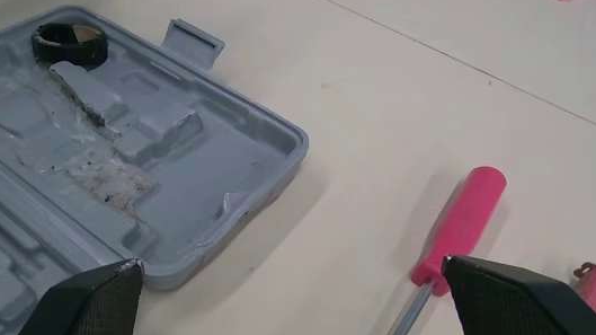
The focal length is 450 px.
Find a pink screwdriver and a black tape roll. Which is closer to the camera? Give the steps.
Pink screwdriver: at (463, 226), depth ≈ 22.6 cm
Black tape roll: at (58, 42), depth ≈ 29.0 cm
Depths: 22.6 < 29.0
Closer: pink screwdriver
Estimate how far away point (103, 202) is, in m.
0.209
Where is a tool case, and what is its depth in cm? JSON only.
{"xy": [17, 195], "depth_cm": 20.6}
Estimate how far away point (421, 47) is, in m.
0.361
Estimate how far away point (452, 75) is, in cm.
34.2
